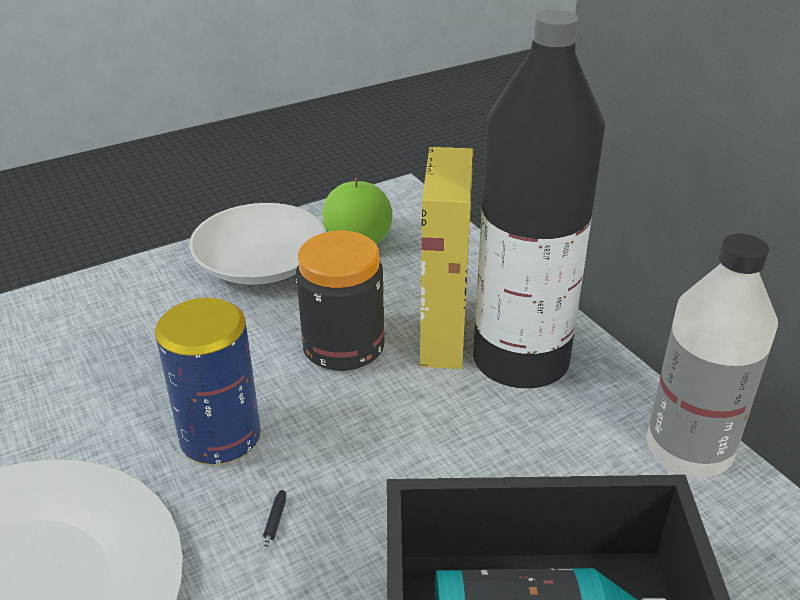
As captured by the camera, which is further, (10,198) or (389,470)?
(10,198)

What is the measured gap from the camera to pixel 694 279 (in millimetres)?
1054

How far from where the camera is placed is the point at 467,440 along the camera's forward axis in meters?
0.717

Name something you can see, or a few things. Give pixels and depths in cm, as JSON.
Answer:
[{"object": "box", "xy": [445, 256], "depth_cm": 71.4}, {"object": "bowl", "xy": [254, 242], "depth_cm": 94.5}]

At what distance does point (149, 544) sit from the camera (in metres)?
0.621

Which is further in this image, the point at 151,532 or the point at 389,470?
the point at 389,470

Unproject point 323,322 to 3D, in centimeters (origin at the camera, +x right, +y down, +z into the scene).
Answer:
(-6.5, 1.9, 74.7)

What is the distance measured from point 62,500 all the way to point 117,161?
7.032 feet

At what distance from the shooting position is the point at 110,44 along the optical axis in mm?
2558

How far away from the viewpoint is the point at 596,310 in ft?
4.082

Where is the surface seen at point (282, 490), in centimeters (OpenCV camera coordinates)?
(-8.9, 14.4, 66.6)

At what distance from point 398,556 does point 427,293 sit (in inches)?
10.22

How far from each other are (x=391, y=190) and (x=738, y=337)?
52.4 centimetres

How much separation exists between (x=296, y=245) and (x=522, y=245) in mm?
330

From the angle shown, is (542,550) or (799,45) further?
(799,45)

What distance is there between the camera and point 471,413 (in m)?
0.742

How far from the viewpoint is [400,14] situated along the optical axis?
2.983m

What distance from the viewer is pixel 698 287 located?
0.623 m
